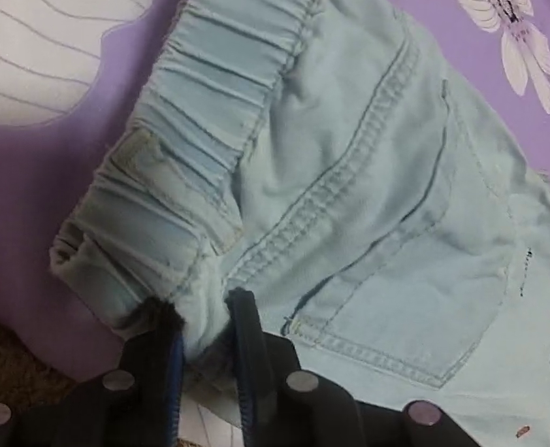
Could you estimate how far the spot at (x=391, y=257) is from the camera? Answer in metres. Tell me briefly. About 0.150 m from the camera.
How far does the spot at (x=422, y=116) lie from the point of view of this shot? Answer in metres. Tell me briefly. The depth is 0.136 m.
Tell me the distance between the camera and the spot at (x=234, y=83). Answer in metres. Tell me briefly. Around 0.102 m.
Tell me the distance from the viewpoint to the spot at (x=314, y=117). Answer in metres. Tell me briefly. Estimated at 0.114 m.
